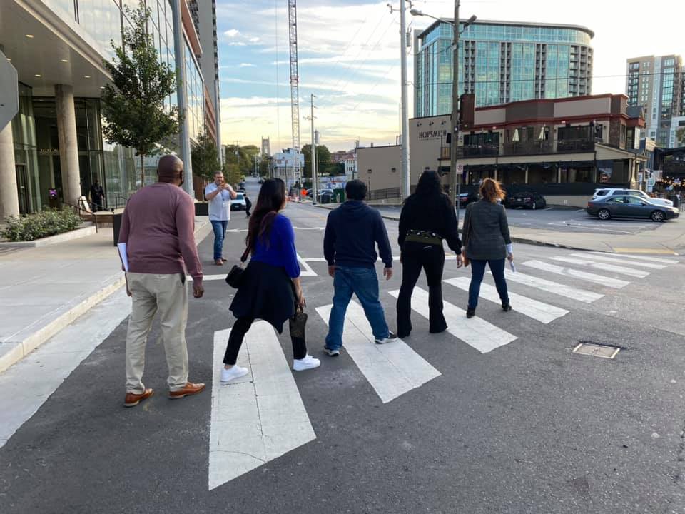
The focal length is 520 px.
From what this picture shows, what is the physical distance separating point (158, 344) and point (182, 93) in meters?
16.1

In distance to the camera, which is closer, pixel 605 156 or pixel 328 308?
pixel 328 308

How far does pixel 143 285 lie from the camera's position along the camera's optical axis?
13.7 feet

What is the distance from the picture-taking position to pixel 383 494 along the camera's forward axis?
119 inches

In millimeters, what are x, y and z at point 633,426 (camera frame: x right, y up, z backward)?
(2180, -1271, -3869)

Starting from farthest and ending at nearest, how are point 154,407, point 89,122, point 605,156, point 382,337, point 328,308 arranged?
point 605,156
point 89,122
point 328,308
point 382,337
point 154,407

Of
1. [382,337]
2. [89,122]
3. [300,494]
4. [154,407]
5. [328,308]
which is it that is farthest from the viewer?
[89,122]

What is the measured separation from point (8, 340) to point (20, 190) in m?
21.5

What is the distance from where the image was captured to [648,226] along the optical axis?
2434cm

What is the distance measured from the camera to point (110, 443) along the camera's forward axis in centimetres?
365

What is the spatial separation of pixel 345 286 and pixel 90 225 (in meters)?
16.7

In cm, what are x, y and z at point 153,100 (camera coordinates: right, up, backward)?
(-603, 501, -1650)

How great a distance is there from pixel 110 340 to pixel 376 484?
421 centimetres

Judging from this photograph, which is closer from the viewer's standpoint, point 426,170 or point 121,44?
point 426,170

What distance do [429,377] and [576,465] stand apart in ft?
5.58

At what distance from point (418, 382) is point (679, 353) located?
3031 mm

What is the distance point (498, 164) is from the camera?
49.8m

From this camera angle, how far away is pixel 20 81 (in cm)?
2302

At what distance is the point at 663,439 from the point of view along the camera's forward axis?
3668 millimetres

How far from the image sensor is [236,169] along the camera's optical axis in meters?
74.3

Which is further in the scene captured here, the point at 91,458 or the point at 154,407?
the point at 154,407

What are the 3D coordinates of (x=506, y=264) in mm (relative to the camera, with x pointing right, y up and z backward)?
(3788, -173, -11938)

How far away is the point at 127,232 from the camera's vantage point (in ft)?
14.0
